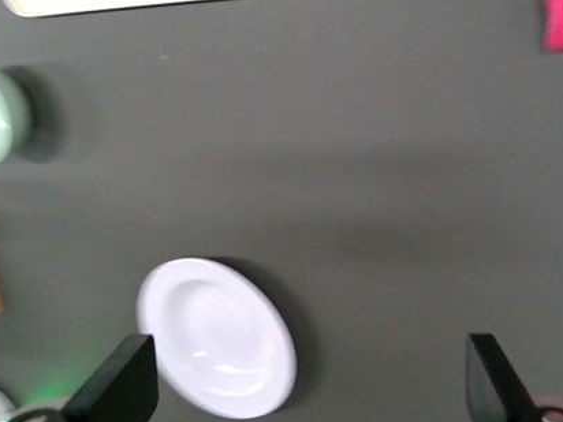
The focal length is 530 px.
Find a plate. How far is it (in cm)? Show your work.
Location: (224, 342)
Edges: (183, 260), (253, 417)
Size in pixels = √((253 − 183)² + (417 − 260)²) = 172 px
Real size ≈ 21.7 cm
Depth = focal length × real size / size in pixels = 530 × 21.7 / 172 = 66.9 cm
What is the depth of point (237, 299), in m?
0.644
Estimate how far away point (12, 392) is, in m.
0.929
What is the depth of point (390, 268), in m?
0.554
